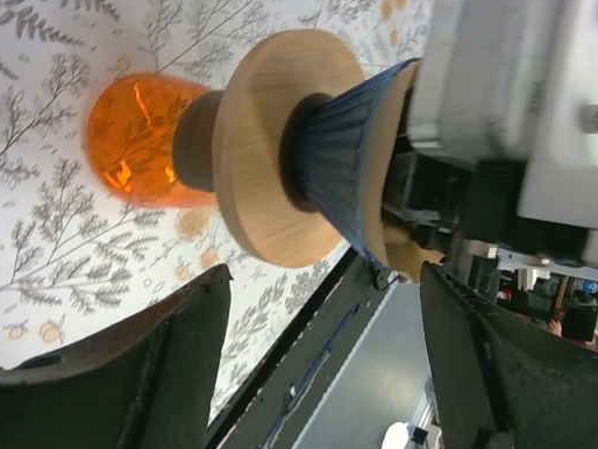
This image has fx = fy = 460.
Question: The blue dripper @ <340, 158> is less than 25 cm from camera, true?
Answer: yes

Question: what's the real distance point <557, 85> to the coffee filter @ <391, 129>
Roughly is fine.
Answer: The distance is about 9 cm.

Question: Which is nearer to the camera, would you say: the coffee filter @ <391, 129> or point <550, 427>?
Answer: Point <550, 427> is closest.

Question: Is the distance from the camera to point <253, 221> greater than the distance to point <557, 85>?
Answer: yes

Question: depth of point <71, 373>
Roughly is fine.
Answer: About 6 cm from the camera.

